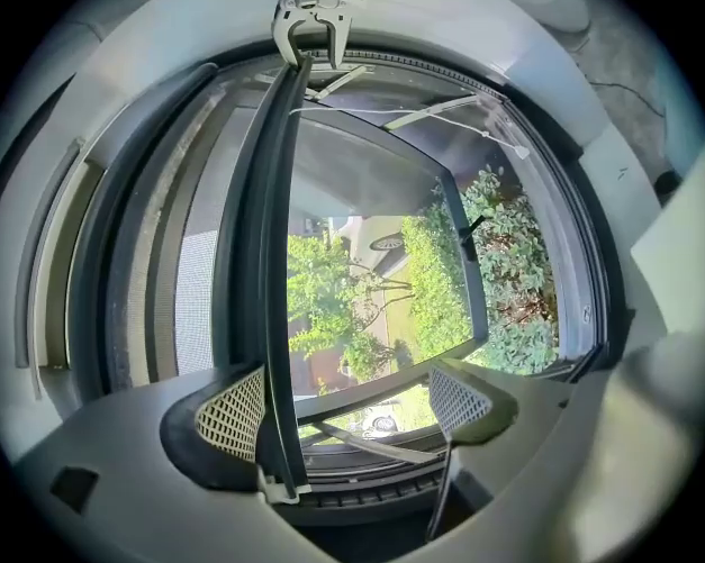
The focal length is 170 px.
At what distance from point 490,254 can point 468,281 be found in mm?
172

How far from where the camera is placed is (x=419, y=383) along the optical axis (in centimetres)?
28.8

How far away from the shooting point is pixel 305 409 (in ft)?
0.665

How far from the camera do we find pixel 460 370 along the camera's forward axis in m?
0.074

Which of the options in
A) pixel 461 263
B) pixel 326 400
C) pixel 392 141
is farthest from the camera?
pixel 461 263

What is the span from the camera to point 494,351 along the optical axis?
525 mm

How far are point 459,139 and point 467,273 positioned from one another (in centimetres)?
54.1

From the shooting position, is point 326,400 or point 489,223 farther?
point 489,223

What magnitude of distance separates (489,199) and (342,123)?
593mm

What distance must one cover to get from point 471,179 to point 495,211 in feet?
0.616

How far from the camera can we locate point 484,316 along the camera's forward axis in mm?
474

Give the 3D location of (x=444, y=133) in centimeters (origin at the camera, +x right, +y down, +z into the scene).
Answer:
(34.7, -56.1, 47.4)

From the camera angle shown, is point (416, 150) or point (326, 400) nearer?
point (326, 400)

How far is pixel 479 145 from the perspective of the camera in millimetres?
478

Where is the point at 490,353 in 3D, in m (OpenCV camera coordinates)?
(0.548, 0.287, 0.539)

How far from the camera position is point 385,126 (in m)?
0.402

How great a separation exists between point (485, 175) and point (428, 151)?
246 mm

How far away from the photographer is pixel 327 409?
0.690ft

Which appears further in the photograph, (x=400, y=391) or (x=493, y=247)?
(x=493, y=247)

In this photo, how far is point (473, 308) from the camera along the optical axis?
501mm

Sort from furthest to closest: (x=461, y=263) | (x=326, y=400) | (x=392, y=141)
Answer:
(x=461, y=263), (x=392, y=141), (x=326, y=400)

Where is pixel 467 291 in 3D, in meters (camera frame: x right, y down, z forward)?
(0.393, 0.035, 0.521)

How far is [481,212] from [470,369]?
0.742 metres
